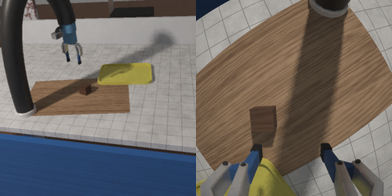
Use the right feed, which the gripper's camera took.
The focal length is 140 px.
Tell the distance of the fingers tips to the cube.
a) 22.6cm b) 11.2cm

b)

